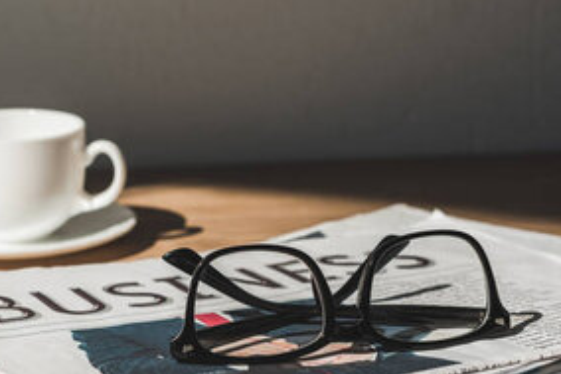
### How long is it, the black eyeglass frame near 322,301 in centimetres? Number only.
13.6

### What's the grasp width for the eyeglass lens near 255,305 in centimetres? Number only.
5.5

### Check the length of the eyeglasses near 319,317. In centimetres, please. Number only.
13.8

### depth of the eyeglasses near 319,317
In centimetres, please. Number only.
76.5

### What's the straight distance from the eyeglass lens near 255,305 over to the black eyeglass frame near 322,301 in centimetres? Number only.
3.7

